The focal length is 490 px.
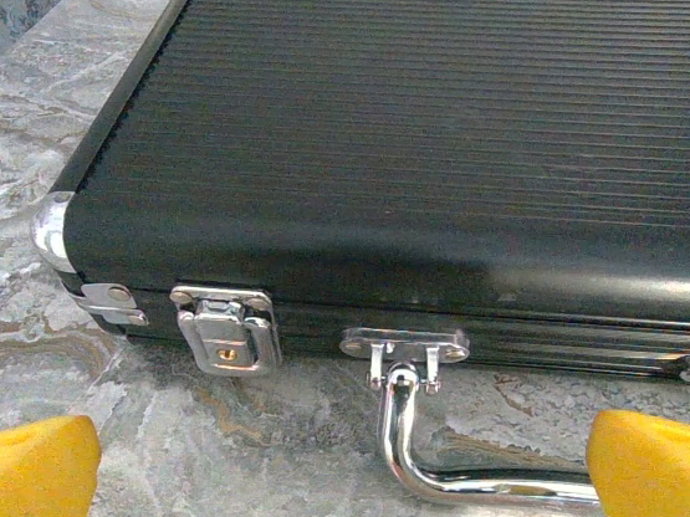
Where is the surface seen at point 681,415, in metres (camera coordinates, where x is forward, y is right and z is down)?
(0.155, 0.106, 0.050)

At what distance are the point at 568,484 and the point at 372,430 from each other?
57mm

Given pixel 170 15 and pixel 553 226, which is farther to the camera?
pixel 170 15

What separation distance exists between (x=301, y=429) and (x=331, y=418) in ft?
0.033

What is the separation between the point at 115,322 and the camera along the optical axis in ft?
0.486

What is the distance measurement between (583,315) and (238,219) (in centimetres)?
8.8

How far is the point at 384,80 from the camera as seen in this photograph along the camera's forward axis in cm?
15.4

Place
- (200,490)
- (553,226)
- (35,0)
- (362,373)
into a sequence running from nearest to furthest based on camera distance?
(553,226), (200,490), (362,373), (35,0)

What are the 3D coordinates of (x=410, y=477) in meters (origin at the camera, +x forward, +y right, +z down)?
(0.134, 0.018, 0.061)

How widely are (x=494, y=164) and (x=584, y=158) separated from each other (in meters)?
0.025

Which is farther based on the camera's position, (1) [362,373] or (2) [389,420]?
(1) [362,373]

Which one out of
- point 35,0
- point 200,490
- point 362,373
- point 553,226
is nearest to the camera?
point 553,226

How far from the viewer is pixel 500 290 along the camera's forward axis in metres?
0.118

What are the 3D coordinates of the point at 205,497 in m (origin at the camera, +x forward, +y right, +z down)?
(0.142, -0.041, 0.070)

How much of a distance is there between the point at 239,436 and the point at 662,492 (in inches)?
4.51

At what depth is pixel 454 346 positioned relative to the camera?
133 millimetres

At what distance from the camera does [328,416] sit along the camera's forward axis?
15.6 cm

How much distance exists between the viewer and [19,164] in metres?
0.230

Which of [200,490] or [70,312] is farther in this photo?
[70,312]

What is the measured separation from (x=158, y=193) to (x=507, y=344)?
0.333 ft

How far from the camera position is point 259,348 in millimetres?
140

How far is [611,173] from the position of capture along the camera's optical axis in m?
0.128

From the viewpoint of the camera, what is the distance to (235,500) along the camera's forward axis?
0.141 meters
